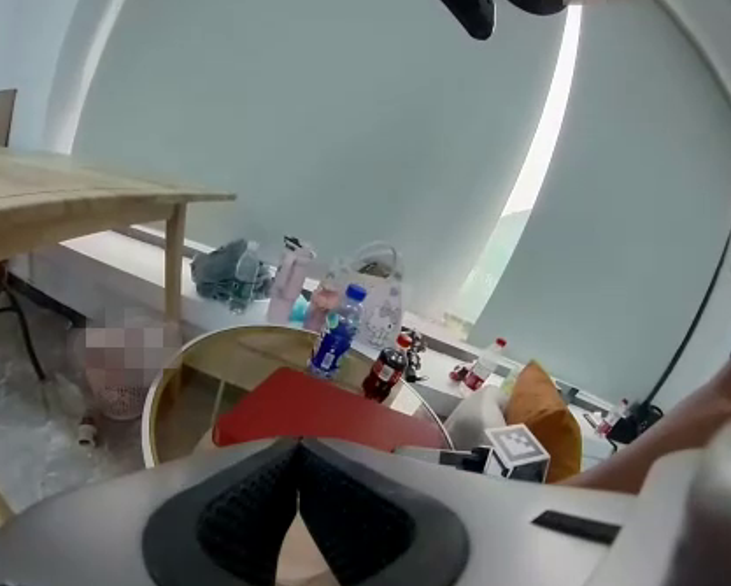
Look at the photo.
Q: More than 35 cm between the camera and the spot at pixel (130, 271)? Write 1 for yes and 0 for no.
A: 1
Q: I want to know how far the spot at pixel (374, 160) is from the camera.
A: 84.4 cm.
Q: Tell me the distance from the viewpoint to the red book at (314, 409).
A: 35.7 cm.
Q: How far away does the spot at pixel (286, 246) sit from the point where this was shot?
A: 72.4 cm.
Q: Give the 3D distance separating the spot at pixel (354, 255) and the red book at (314, 409).
A: 66.2 cm.
Q: Now find how far the spot at pixel (70, 209) is from the spot at pixel (374, 160).
A: 83.5 cm.
Q: Does the camera see the spot at pixel (70, 209) from a shorter distance than the spot at pixel (369, 265)? Write 1 for yes and 0 for no.
A: 1
Q: Estimate, in the real 3D scene, the distance from the spot at pixel (246, 297) to the spot at pixel (369, 265).
A: 44.5 cm.
